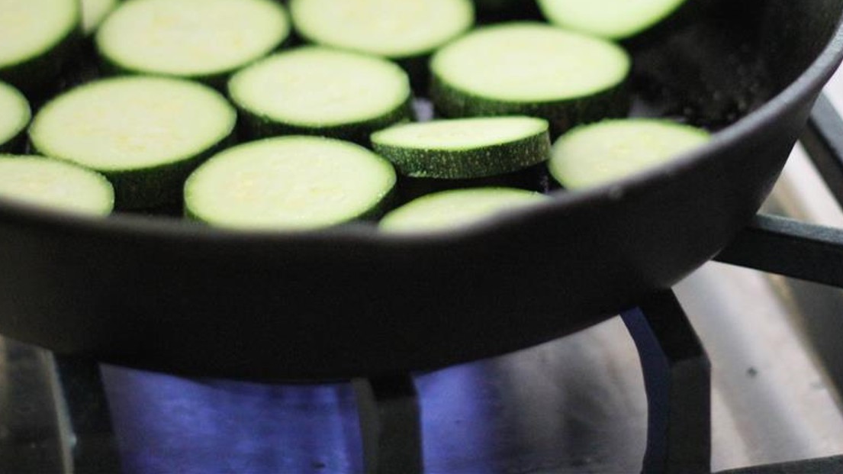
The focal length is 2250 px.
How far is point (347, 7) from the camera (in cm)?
65.3
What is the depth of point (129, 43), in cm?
63.1
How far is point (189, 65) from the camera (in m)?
0.626
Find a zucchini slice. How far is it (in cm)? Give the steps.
Pixel: (288, 185)
Opposite edges: (183, 194), (394, 176)
Size in pixels = sqrt((394 - 183)^2 + (194 - 176)^2) = 212 px
Physical size ≈ 5.1 cm
Distance from the camera = focal length * physical size / size in pixels = 2250 * 5.1 / 212 = 54.1 cm
